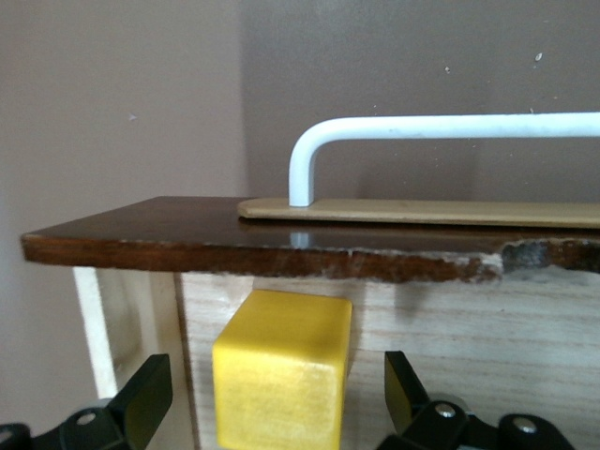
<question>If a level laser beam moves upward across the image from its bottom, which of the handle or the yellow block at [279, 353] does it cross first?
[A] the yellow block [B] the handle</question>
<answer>A</answer>
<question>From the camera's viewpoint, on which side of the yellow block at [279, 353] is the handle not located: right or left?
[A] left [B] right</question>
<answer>A</answer>
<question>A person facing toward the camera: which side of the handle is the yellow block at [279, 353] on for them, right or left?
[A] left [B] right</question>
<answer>B</answer>
